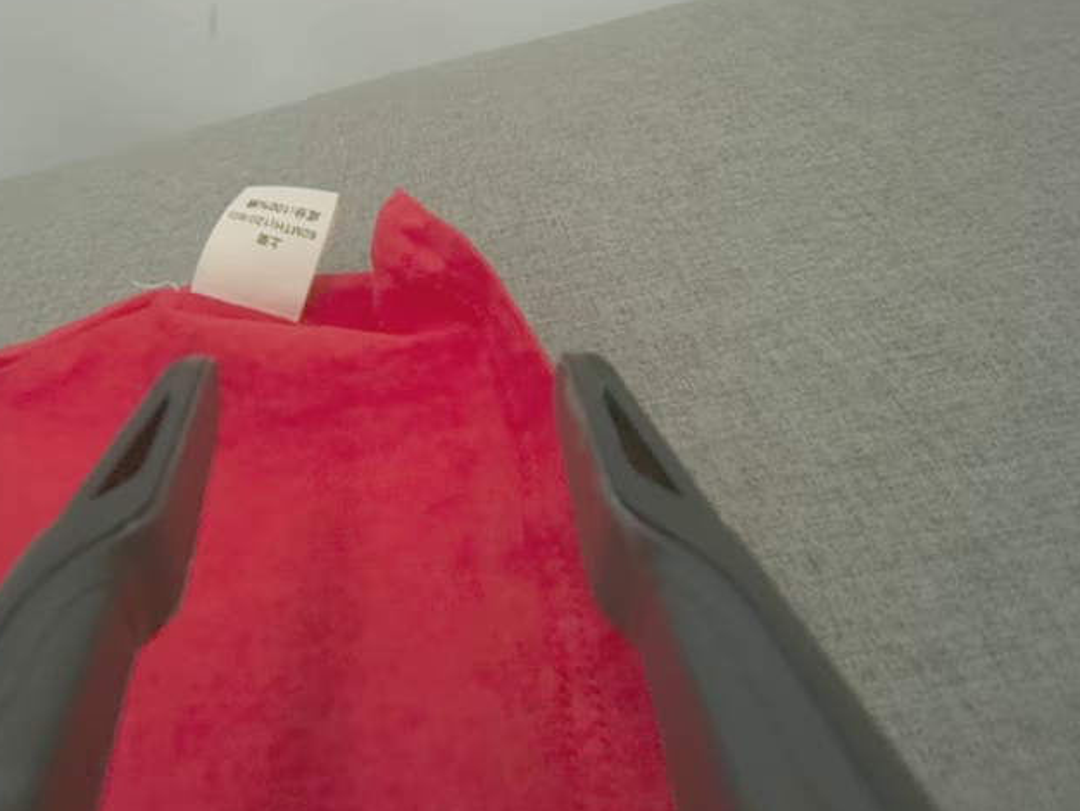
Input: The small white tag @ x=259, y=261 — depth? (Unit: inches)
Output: about 7.5 inches
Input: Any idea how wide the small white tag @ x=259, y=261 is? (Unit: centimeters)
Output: about 2.6 centimeters
